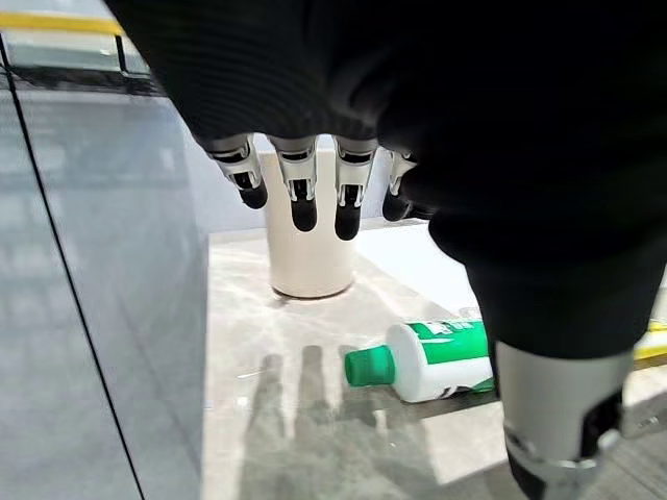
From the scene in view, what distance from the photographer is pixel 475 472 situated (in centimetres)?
15.1

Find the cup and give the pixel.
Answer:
(310, 250)

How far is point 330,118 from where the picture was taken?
0.08 m

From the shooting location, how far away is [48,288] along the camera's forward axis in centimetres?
46.8

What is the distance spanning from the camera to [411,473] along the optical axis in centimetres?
14.9

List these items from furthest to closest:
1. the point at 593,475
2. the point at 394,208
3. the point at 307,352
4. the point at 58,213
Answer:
1. the point at 58,213
2. the point at 307,352
3. the point at 394,208
4. the point at 593,475

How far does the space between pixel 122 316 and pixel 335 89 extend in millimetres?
574

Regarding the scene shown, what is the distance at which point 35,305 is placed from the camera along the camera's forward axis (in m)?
0.47

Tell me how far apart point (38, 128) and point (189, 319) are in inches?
12.98

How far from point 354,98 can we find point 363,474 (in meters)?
0.15

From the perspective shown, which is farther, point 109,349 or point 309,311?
point 109,349

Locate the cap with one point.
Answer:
(371, 367)

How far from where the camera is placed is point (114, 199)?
0.47m

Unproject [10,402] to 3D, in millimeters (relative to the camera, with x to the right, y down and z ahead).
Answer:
(-503, 202, 490)

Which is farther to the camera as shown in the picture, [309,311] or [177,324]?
[177,324]

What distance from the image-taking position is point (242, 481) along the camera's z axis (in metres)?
0.14

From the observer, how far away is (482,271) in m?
0.06

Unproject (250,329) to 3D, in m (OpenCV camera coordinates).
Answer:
(-0.077, 0.051, 0.279)

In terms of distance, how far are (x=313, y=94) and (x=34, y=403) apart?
2.240 ft
